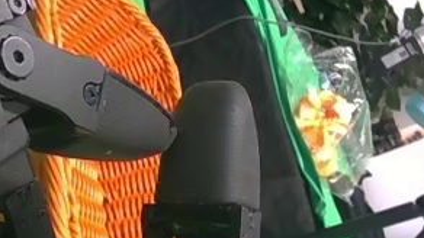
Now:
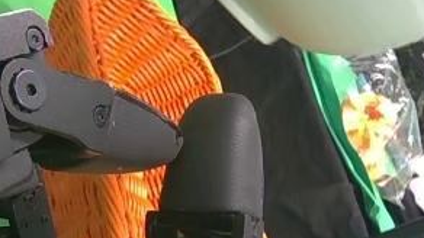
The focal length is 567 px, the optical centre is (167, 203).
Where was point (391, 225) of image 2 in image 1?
[337, 221]
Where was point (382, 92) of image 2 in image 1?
[339, 91]
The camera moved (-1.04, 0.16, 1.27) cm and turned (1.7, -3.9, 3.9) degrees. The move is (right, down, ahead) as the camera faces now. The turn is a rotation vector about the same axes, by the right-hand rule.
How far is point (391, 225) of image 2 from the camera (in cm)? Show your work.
Same point in image 1: (337, 221)
Lens distortion: small
Corrected for the turn = (337, 221) rotated by (-1.7, 3.9, -3.9) degrees = (382, 225)
Shift in x = 382 - 391 = -9 px, too small to triangulate
Depth by eye ≈ 93.0 cm
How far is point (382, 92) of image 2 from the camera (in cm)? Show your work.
Same point in image 1: (339, 91)
Lens distortion: small
Corrected for the turn = (339, 91) rotated by (-1.7, 3.9, -3.9) degrees = (373, 93)
Shift in x = 373 - 382 = -9 px, too small to triangulate
Depth by eye ≈ 95.1 cm
